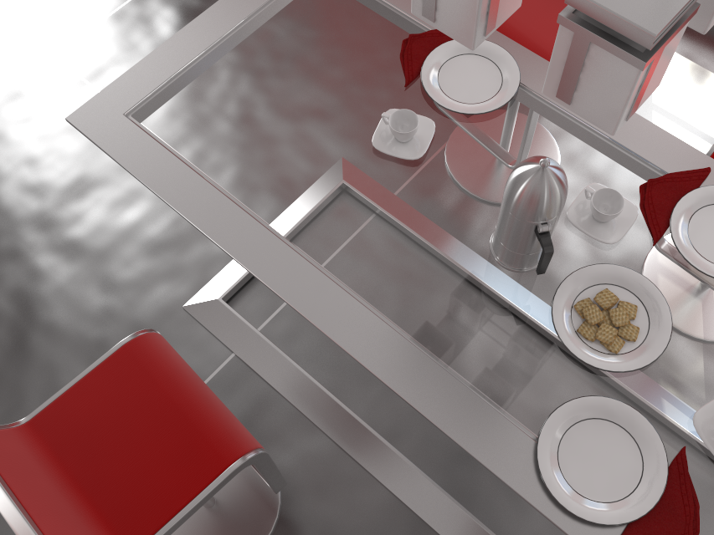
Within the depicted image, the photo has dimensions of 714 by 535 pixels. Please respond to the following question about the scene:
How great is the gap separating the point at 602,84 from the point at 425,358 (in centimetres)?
66

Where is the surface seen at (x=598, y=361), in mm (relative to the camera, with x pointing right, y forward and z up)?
(428, 1301, -166)

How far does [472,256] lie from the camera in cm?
142

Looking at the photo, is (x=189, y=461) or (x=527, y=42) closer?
(x=189, y=461)

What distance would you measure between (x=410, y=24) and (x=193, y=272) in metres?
1.24

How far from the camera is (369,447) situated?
7.32ft

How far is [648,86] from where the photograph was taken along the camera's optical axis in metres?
0.82

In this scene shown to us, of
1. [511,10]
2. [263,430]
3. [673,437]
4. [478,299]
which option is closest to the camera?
[511,10]

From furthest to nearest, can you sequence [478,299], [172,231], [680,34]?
[172,231] → [478,299] → [680,34]

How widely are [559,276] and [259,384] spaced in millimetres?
1251

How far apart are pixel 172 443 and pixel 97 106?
75 cm

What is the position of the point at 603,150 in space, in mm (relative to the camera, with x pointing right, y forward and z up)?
(508, 1525, 242)

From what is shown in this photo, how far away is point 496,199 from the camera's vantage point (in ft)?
4.86

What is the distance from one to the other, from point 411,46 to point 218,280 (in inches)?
46.3

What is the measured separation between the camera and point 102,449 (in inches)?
61.0

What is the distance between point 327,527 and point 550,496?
1.10 m

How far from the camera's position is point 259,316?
2486mm

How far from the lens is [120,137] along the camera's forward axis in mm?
1594

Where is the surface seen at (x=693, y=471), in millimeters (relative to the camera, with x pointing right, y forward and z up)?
(560, 1219, -340)

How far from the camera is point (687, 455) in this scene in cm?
123

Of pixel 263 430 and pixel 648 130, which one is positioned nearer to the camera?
pixel 648 130

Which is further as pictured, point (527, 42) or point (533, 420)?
point (527, 42)

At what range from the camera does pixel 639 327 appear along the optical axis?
4.39 feet
